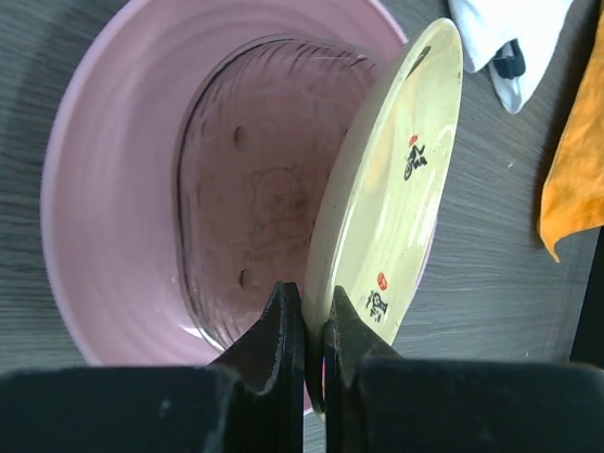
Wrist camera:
Query: Depth of pixel (76, 236) from the viewer? Tell me briefly.
Result: About 13.4 centimeters.
Query: Pixel (401, 231) to pixel (369, 237), how far? Tell me briefly.
Result: Estimated: 2.8 centimeters.
Query: Is the camera more than 30 centimeters away from pixel (526, 301)? Yes or no?
Result: Yes.
Query: From the camera, how far is pixel (362, 166)? Tell me briefly.
Result: It's roughly 10.7 centimeters from the lens.
Query: How far from the camera would you say pixel (179, 49) is? Tell me briefly.
Result: Close to 15.5 centimeters.
Query: what depth is pixel (230, 4) at
Tell me briefly.
Result: Roughly 16.2 centimeters from the viewpoint.
